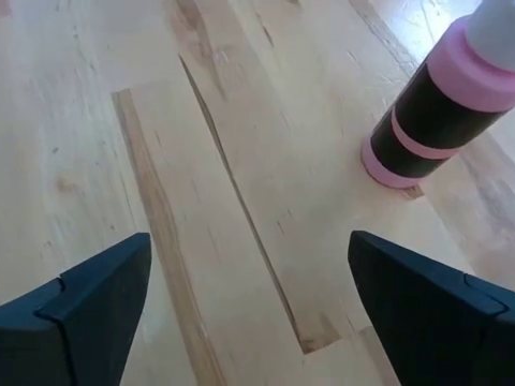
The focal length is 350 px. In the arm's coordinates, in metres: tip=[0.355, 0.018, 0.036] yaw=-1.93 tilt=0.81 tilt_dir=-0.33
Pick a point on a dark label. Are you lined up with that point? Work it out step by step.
Dark label: at (442, 118)
Spot straight below the gripper: (252, 280)
Gap right in the picture: about 0.067 m
Gap up in the picture: about 0.046 m
Picture right, in the arm's axes = (cos(yaw), sin(yaw)) = (cos(-1.93), sin(-1.93)) = (-0.352, -0.936)
Picture up, in the arm's axes = (-sin(yaw), cos(yaw)) = (0.936, -0.352)
Move = gap right * picture right + gap up * picture up = 0.067 * (-0.352, -0.936) + 0.046 * (0.936, -0.352) = (0.019, -0.079) m
Target = tip + move = (0.355, 0.018) + (0.019, -0.079) = (0.374, -0.061) m
Distance to move = sqrt(0.019^2 + (-0.079)^2) = 0.081 m
Lined up (within 0.02 m)? 0.081 >= 0.02, so no
